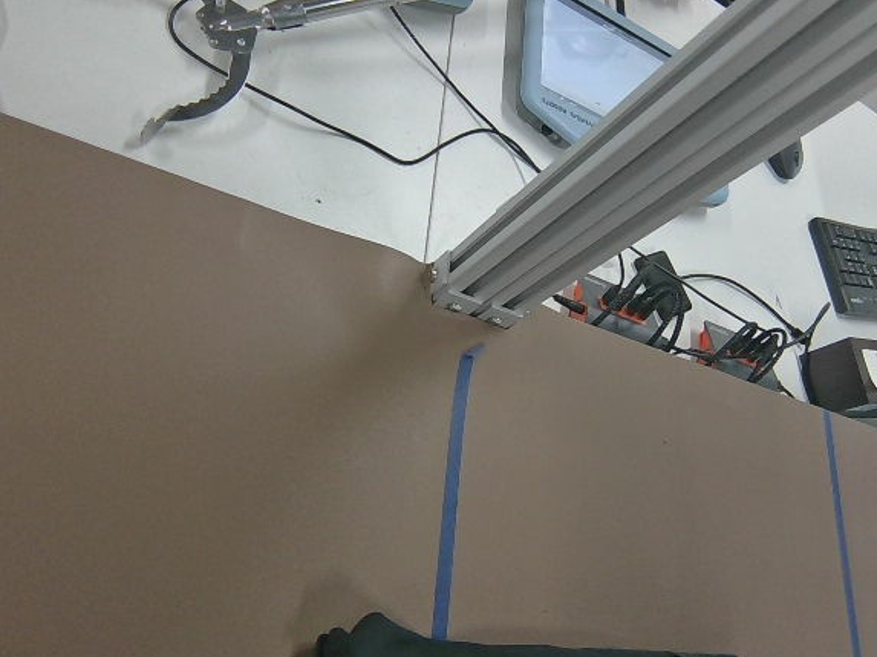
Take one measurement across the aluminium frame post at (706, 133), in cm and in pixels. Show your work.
Real size ≈ 6.3 cm
Endpoints: (664, 66), (734, 178)
Size in pixels = sqrt((734 - 664)^2 + (178 - 66)^2) = 132 px
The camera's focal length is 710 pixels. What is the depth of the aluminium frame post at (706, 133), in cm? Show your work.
Depth = focal length * real size / size in pixels = 710 * 6.3 / 132 = 33.9 cm
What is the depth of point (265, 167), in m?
0.571
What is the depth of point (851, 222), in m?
1.083
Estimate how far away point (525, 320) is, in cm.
51.9
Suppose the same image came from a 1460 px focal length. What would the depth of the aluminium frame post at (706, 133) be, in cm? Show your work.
Depth = focal length * real size / size in pixels = 1460 * 6.3 / 132 = 69.7 cm
